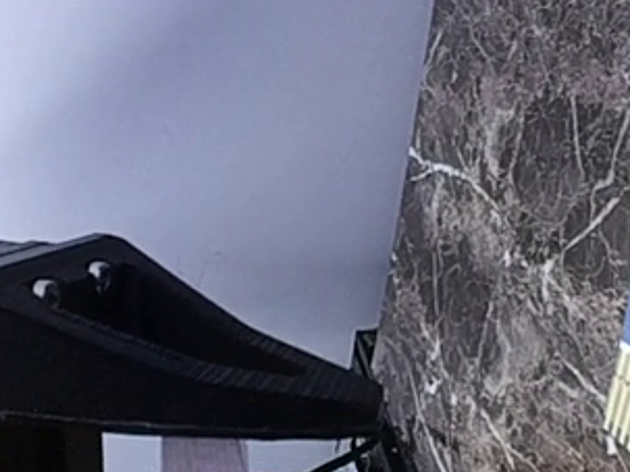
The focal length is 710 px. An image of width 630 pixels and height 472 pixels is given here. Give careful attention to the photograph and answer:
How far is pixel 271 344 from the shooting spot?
141 millimetres

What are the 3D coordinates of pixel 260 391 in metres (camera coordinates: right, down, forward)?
(-0.009, 0.026, 0.116)

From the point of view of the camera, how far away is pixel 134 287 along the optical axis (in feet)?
0.489

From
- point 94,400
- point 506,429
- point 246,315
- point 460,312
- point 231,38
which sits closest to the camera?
point 94,400

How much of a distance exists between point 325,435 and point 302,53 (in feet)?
1.443

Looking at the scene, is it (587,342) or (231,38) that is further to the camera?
(231,38)

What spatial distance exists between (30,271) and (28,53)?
427mm

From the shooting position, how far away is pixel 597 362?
26.3 cm

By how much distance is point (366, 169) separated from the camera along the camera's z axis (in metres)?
0.567

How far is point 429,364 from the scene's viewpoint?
0.452 metres

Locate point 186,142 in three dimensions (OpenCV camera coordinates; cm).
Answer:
(-9.9, -7.2, 54.0)

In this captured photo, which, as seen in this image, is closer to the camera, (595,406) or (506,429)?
(595,406)

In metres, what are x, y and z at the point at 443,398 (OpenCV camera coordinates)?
(0.078, 0.100, 0.424)

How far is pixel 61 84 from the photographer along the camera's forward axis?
507 mm

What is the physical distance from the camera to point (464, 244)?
0.408 m

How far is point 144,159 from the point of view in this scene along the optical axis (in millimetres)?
540

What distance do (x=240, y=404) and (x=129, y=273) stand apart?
0.156 ft

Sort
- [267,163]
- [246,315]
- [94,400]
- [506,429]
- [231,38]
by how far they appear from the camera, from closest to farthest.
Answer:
[94,400], [506,429], [231,38], [267,163], [246,315]

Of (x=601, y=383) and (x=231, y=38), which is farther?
(x=231, y=38)

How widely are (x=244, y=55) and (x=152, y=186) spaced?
125 millimetres

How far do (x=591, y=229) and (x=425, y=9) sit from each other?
0.302 metres

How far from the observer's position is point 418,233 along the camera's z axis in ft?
1.598

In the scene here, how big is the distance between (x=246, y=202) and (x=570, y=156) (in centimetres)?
31.8
